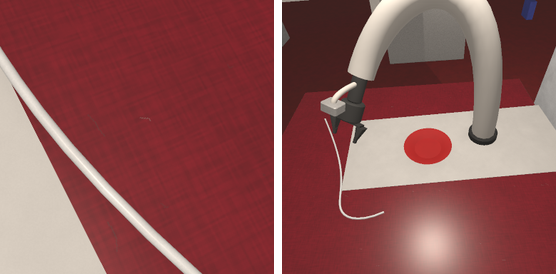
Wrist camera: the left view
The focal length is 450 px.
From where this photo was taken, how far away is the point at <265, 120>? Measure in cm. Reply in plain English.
The point at <265, 120> lies at roughly 22.5 cm from the camera.
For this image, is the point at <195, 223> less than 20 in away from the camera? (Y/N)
Y
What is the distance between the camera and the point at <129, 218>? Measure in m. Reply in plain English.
The distance between the lens and the point at <129, 218> is 0.193 m.
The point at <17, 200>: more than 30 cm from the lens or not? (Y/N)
N
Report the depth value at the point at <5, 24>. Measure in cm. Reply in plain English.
The point at <5, 24> has a depth from the camera of 21.3 cm.
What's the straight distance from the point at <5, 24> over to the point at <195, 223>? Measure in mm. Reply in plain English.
Straight-line distance, the point at <5, 24> to the point at <195, 223>: 129 mm.
